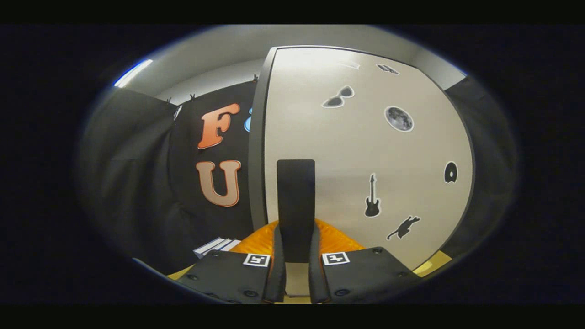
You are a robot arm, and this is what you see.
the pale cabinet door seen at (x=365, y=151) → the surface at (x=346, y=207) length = 7.7cm
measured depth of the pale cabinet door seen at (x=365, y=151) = 15.8cm
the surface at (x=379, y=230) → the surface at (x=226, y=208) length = 65.7cm
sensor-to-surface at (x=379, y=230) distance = 15.2cm
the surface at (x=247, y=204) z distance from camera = 62.0cm
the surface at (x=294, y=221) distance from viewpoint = 11.8cm
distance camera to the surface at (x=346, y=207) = 15.7cm
